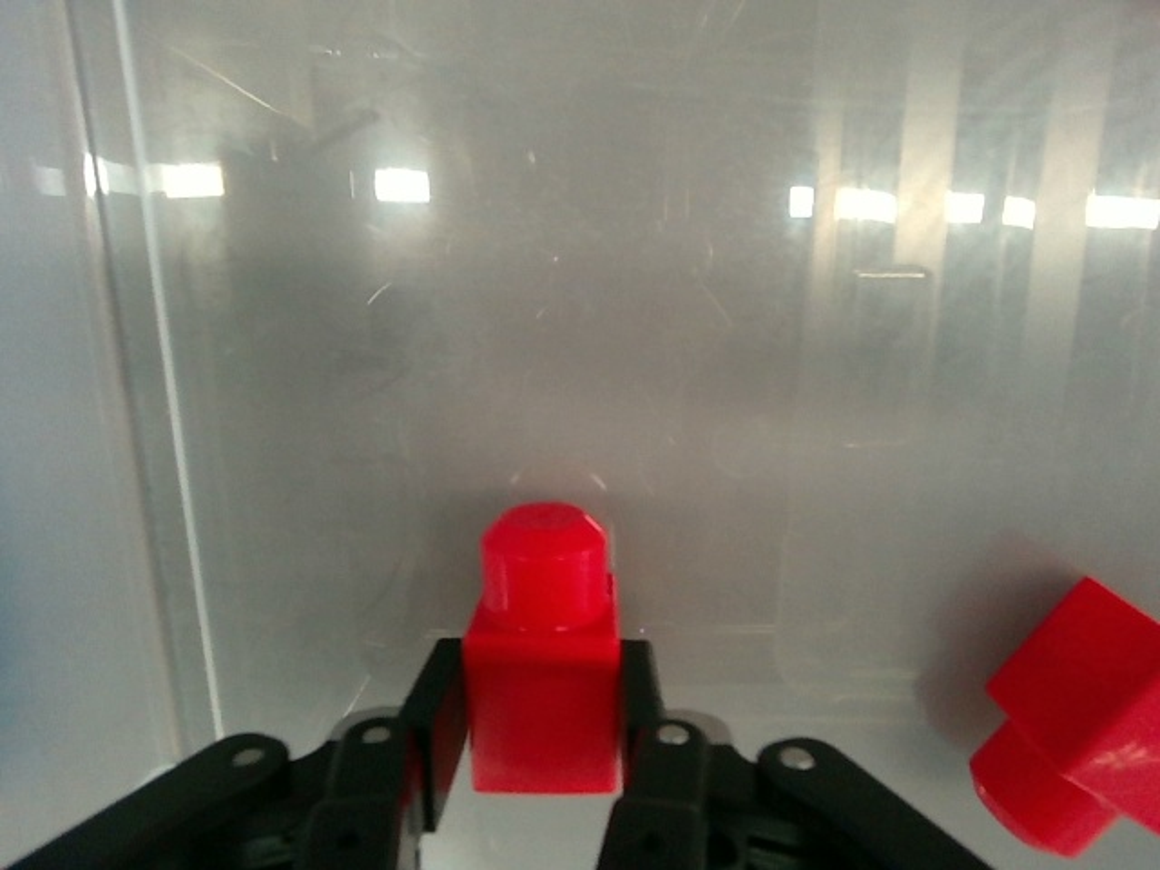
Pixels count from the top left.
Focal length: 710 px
the red block how wide
(Unit: mm) Roughly is fine.
Answer: The physical width of the red block comes out to 31 millimetres.
How far from the camera would you say the red block is, in mm? Roughly is fine.
Answer: The camera is separated from the red block by 136 millimetres.
Longest visible extent of the red block, in mm? Roughly is fine.
Answer: In the real world, the longest dimension of the red block is about 59 millimetres.
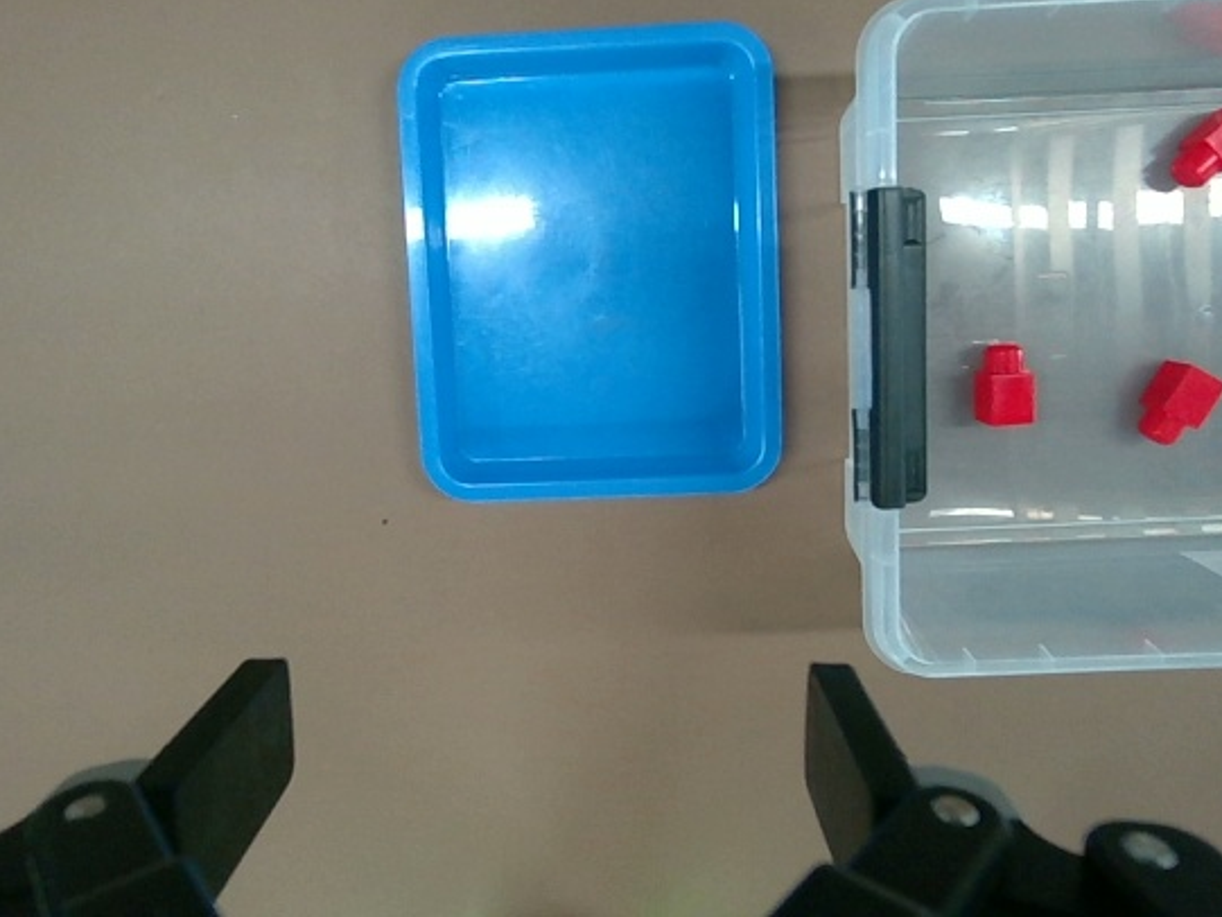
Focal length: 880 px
the blue tray how wide
(Unit: mm) Roughly is fine.
Answer: The physical width of the blue tray comes out to 265 millimetres.
How far from the camera would you say the uncovered red block is, in mm? Roughly is fine.
Answer: The camera is separated from the uncovered red block by 616 millimetres.
Longest visible extent of the uncovered red block, in mm? Roughly is fine.
Answer: In the real world, the longest dimension of the uncovered red block is about 60 millimetres.
